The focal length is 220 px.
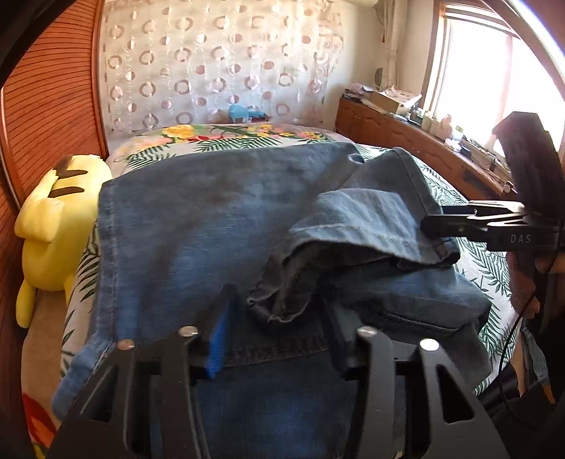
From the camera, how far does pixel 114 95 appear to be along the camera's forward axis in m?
1.19

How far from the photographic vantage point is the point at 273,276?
0.366 feet

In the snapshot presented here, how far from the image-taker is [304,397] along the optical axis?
0.09 meters

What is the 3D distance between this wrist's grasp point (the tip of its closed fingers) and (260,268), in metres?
0.02

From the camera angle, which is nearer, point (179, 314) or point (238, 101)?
point (179, 314)

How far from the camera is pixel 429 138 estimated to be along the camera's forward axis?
3.694ft

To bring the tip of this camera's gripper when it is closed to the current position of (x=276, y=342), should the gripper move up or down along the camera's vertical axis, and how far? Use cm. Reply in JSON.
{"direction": "down", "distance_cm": 2.5}

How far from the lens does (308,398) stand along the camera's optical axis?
9.2cm

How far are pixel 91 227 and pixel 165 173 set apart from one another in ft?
1.25

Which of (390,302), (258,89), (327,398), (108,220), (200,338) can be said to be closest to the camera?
(200,338)

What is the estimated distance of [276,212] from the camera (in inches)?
6.55

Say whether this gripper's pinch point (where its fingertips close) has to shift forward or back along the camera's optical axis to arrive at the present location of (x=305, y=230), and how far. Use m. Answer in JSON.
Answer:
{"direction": "back", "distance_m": 0.028}

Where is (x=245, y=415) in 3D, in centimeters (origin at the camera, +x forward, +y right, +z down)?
(8.1, -1.6, 8.8)

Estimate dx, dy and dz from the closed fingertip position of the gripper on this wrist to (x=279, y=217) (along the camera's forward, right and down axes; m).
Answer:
(0.034, 0.002, -0.049)

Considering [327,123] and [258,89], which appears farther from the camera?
[327,123]

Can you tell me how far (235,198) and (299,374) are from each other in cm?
13.1

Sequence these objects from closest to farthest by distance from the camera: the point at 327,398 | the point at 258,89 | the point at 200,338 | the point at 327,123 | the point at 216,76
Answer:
the point at 200,338
the point at 327,398
the point at 216,76
the point at 258,89
the point at 327,123

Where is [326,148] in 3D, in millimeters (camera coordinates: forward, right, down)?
(188, 45, -83)

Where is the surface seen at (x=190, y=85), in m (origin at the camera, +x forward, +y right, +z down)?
(1.432, -0.743, -1.290)

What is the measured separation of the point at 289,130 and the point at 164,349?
1.43 meters

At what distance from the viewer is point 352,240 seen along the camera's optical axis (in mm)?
101

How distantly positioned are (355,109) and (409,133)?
702 millimetres

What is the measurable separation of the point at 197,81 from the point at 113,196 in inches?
74.81

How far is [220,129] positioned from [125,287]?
1.26 metres

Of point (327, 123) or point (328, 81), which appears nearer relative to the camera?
point (328, 81)

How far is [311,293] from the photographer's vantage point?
110 mm

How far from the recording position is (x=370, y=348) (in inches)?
2.52
